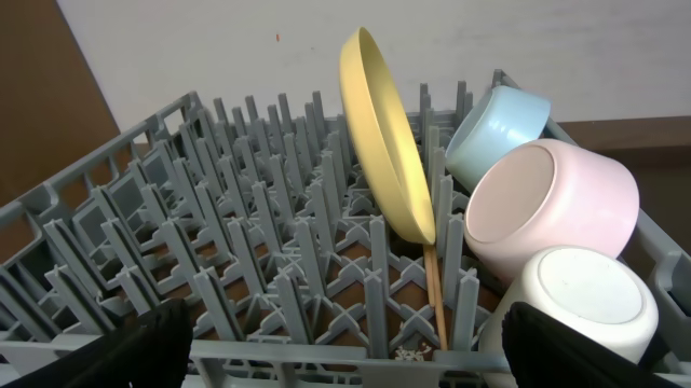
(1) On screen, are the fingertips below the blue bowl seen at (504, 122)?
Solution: Yes.
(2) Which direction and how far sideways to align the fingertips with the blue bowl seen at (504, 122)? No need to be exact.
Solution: From here, 0.14 meters right.
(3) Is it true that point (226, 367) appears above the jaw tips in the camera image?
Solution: No.
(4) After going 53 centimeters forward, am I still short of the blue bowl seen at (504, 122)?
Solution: No
